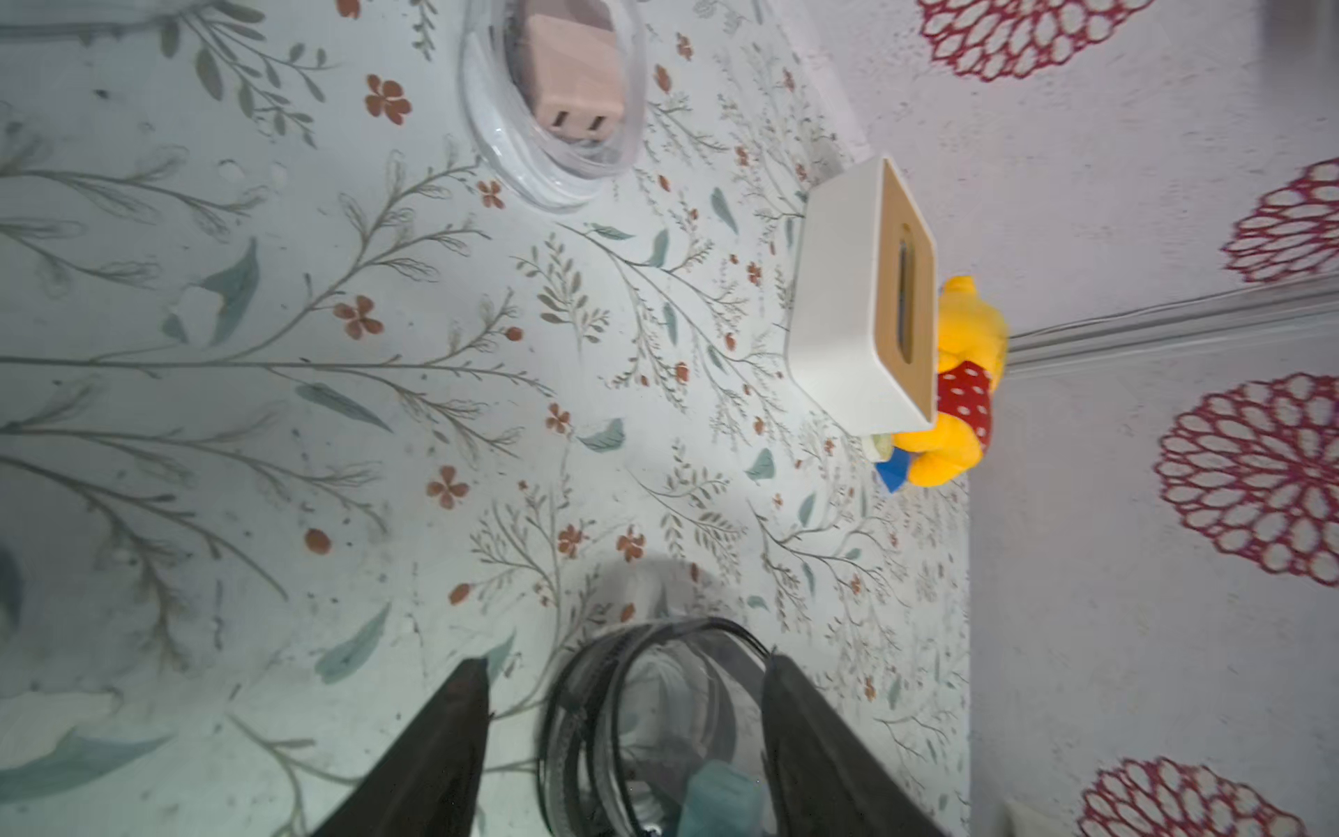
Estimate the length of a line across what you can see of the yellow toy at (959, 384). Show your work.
Actual size ≈ 18.3 cm
Edges: (924, 486), (987, 304)
Apparent size = √((987 - 924)² + (486 - 304)²) = 193 px
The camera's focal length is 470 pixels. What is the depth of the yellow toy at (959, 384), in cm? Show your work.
Distance from the camera = focal length · actual size / apparent size = 470 · 18.3 / 193 = 44.6 cm
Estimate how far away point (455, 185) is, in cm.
17.9
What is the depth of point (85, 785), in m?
0.104
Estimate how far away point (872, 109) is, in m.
0.468
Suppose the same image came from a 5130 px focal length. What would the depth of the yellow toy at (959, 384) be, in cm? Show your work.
Distance from the camera = focal length · actual size / apparent size = 5130 · 18.3 / 193 = 486.4 cm
